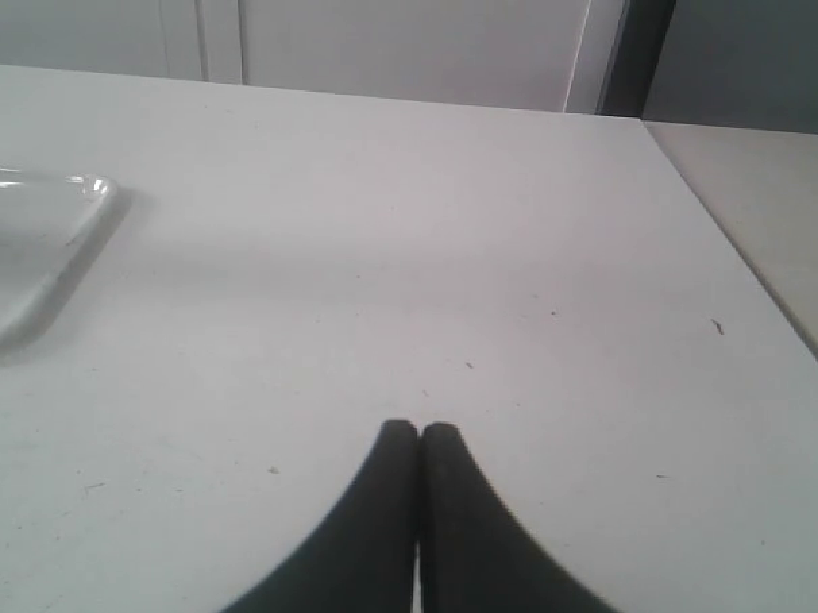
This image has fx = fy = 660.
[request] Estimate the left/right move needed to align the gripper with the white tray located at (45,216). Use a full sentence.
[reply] The lateral shift required before the jaws line up with the white tray located at (45,216) is 24.7 cm left.
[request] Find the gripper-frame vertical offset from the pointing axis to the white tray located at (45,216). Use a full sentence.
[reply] The TCP, moving up or down in the end effector's frame to center on the white tray located at (45,216), needs to go 3.6 cm down.
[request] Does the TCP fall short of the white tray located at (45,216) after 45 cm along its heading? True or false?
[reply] false
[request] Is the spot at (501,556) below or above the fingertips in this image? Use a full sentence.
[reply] In the image, the spot at (501,556) is below the fingertips.
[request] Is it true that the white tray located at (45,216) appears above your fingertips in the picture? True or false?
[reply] True.
